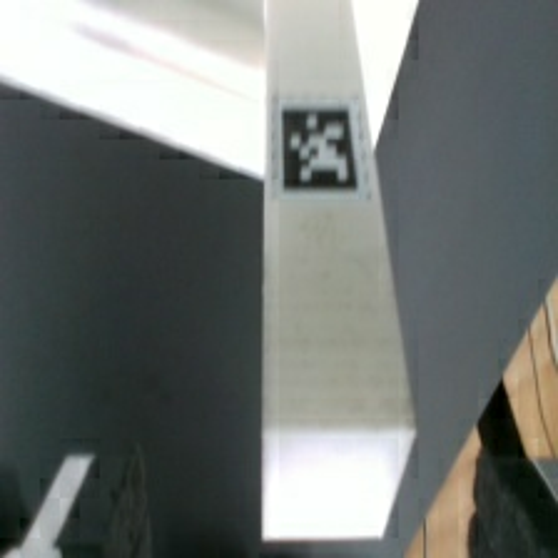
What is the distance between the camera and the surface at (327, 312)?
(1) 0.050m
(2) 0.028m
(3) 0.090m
3
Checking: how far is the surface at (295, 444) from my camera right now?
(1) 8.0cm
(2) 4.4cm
1
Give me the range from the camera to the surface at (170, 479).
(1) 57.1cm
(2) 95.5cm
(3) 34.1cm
3
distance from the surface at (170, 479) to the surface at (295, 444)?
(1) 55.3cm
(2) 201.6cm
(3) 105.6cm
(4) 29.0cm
4
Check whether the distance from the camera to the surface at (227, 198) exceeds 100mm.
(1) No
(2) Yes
2
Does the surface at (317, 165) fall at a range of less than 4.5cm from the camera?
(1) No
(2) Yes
1
